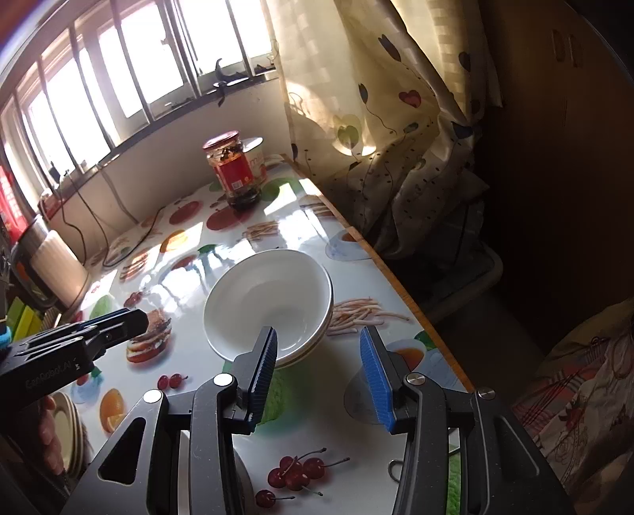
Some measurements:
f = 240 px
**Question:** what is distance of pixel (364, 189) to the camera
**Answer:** 0.481 m

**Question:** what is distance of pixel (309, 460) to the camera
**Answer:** 0.149 m

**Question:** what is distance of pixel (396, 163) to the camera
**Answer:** 0.455 m

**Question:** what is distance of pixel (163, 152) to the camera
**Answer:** 0.492 m

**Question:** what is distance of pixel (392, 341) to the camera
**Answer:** 0.202 m

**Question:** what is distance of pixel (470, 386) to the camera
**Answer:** 0.156 m

